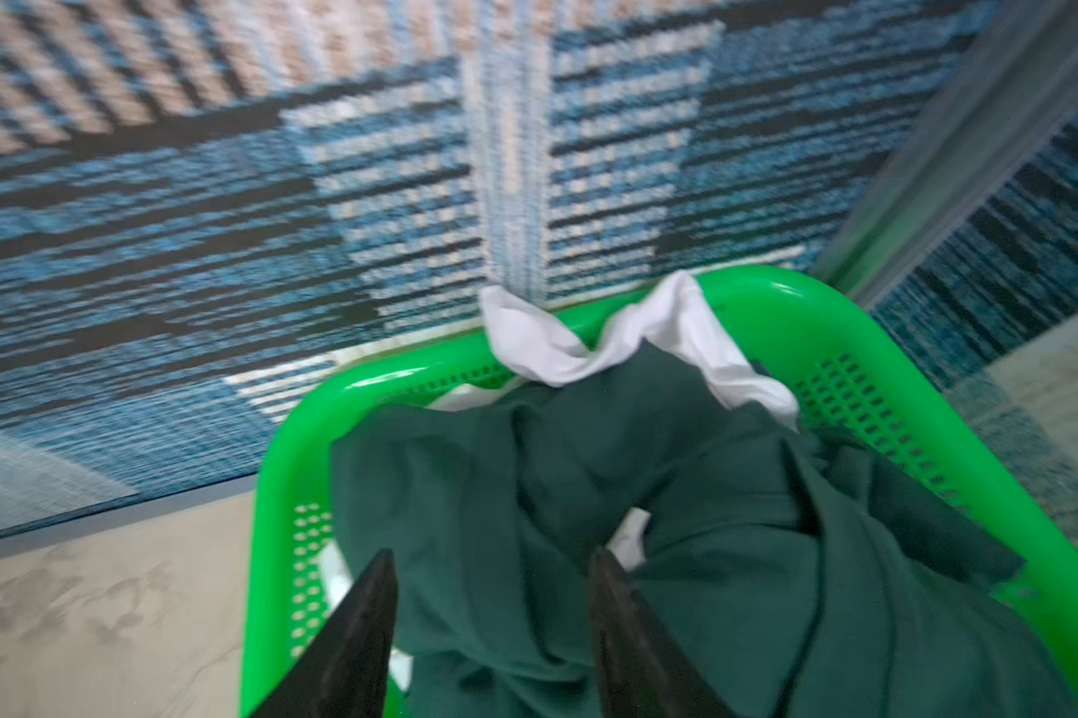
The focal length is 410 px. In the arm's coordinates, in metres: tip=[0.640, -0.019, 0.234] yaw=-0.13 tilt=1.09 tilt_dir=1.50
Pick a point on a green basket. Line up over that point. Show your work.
Green basket: at (284, 471)
Where the gripper would land: (508, 613)
Gap right in the picture ≈ -0.129 m
Gap up in the picture ≈ 0.070 m
Picture right, in the arm's axes = (cos(yaw), sin(yaw)) = (cos(-0.13), sin(-0.13)) = (0.992, -0.130)
Picture up, in the arm's axes = (-sin(yaw), cos(yaw)) = (0.130, 0.992)
Move = gap right × picture right + gap up × picture up = -0.129 × (0.992, -0.130) + 0.070 × (0.130, 0.992) = (-0.119, 0.086) m
Goal = tip + move = (0.640, -0.019) + (-0.119, 0.086) = (0.521, 0.067) m
Length of the move = √((-0.119)² + 0.086²) = 0.147 m
Lined up already (within 0.02 m)? 0.147 ≥ 0.02, so no
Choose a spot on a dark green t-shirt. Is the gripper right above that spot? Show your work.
Dark green t-shirt: at (546, 483)
Where the gripper would land: (508, 613)
Gap right in the picture ≈ 0.020 m
Gap up in the picture ≈ 0.051 m
Picture right, in the arm's axes = (cos(yaw), sin(yaw)) = (cos(-0.13), sin(-0.13)) = (0.992, -0.130)
Picture up, in the arm's axes = (-sin(yaw), cos(yaw)) = (0.130, 0.992)
Move = gap right × picture right + gap up × picture up = 0.020 × (0.992, -0.130) + 0.051 × (0.130, 0.992) = (0.026, 0.048) m
Goal = tip + move = (0.640, -0.019) + (0.026, 0.048) = (0.666, 0.029) m
Length of the move = √(0.026² + 0.048²) = 0.055 m
Lined up (within 0.02 m)? 0.055 ≥ 0.02, so no
